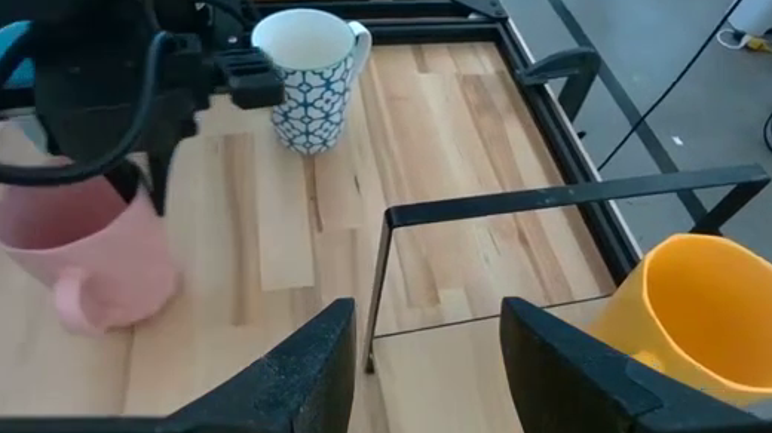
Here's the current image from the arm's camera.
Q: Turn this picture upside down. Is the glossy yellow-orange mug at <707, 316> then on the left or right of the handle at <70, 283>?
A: left
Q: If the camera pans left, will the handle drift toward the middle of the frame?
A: yes
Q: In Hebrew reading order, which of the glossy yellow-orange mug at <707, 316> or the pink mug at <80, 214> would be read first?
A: the glossy yellow-orange mug
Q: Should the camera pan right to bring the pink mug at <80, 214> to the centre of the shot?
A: no
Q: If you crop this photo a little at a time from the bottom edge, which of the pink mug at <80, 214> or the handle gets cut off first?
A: the handle
